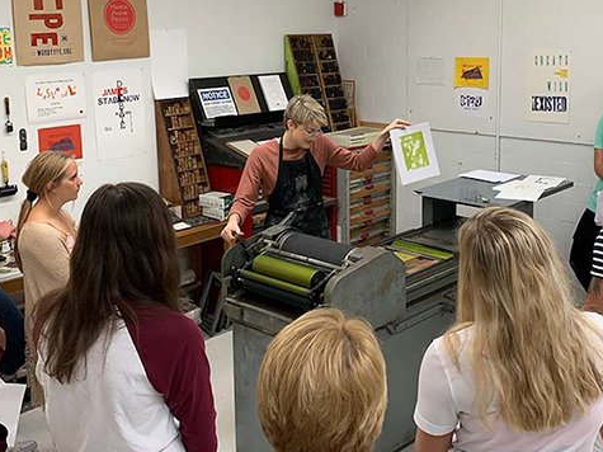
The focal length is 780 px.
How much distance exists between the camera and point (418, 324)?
3.53 metres

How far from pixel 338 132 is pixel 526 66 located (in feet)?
4.86

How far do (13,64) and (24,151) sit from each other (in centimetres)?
51

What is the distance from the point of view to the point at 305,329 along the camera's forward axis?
1485 mm

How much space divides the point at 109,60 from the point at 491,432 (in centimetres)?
393

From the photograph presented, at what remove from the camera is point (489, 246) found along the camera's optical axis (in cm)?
174

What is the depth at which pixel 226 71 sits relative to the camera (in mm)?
5757

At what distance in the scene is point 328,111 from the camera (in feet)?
20.6

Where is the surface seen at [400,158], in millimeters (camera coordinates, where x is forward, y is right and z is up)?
(3813, 483, 331)

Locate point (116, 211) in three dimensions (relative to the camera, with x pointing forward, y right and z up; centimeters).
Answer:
(190, -45, 4)

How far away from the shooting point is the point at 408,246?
377 cm

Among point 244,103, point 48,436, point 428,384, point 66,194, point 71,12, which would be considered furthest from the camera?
point 244,103

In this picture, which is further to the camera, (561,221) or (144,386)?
(561,221)

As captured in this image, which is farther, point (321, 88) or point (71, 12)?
point (321, 88)

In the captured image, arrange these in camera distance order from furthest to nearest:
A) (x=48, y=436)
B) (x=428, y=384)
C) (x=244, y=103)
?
(x=244, y=103)
(x=48, y=436)
(x=428, y=384)

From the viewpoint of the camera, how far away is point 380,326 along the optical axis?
3.21 meters

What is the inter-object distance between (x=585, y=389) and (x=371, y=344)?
0.58 metres

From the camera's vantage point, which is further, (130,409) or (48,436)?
(48,436)

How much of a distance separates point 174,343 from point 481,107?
14.0ft

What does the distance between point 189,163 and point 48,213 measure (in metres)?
2.16

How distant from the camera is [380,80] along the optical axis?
6.30 m

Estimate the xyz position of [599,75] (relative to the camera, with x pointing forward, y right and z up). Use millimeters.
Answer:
(5037, 1937, 977)

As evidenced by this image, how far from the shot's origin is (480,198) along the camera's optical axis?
3.79m
